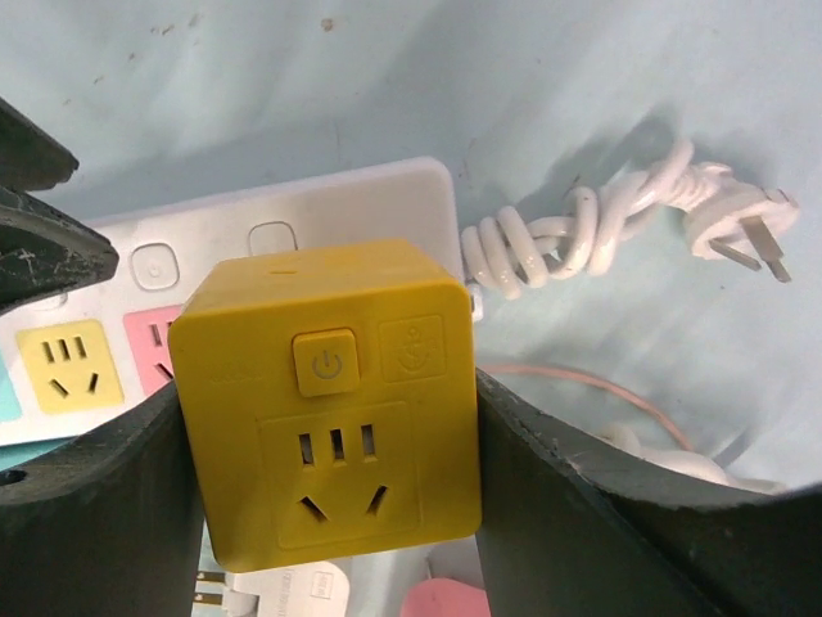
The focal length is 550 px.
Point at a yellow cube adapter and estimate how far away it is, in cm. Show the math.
Pixel: (321, 337)
Endpoints: (187, 423), (473, 381)
Apparent span = √((473 − 187)² + (423 − 381)²) = 289 px
Actual span ≈ 5.6 cm
Distance = focal length × actual span / apparent span = 550 × 5.6 / 289 = 10.7 cm
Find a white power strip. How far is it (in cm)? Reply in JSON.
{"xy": [4, 404], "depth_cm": 20.6}
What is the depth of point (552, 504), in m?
0.080
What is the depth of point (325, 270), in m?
0.124
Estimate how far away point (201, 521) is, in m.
0.122
